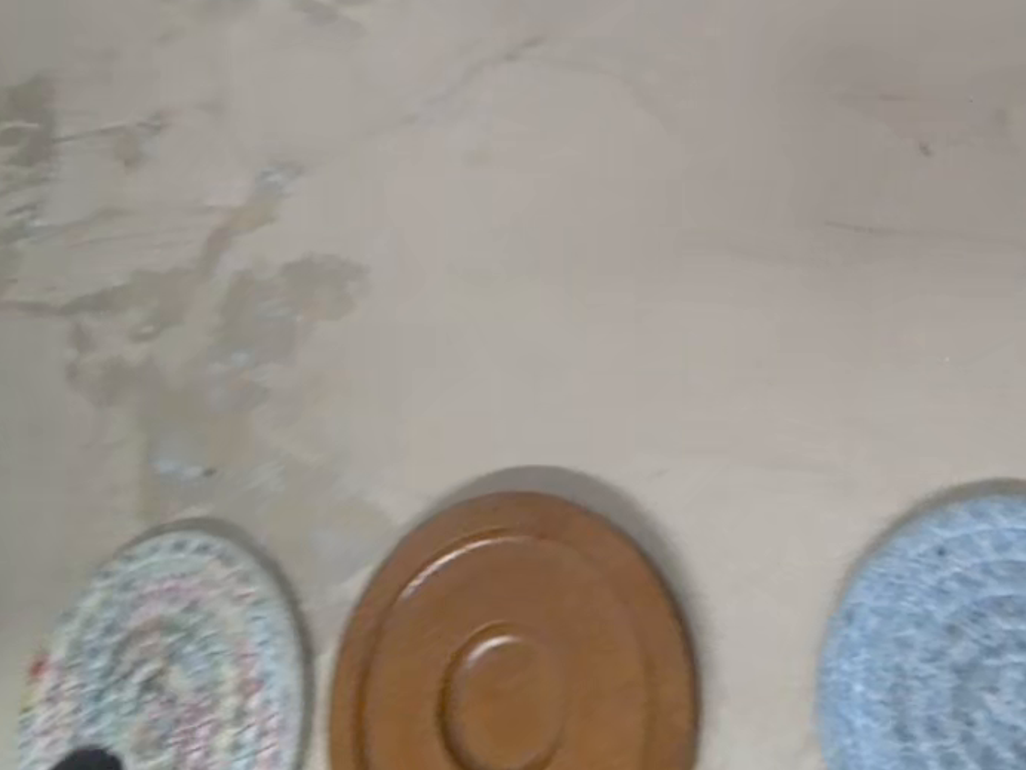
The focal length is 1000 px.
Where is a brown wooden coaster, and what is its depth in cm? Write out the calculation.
Pixel: (510, 698)
Opposite edges: (329, 718), (696, 718)
Size in the image = 696 - 329 = 367 px
Physical size: about 10.9 cm
Distance = focal length * physical size / size in the image = 1000 * 10.9 / 367 = 29.7 cm
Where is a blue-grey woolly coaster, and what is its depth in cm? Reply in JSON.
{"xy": [1025, 649], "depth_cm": 26.0}
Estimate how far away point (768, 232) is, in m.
0.323
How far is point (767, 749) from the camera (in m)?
0.270
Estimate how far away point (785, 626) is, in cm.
27.9
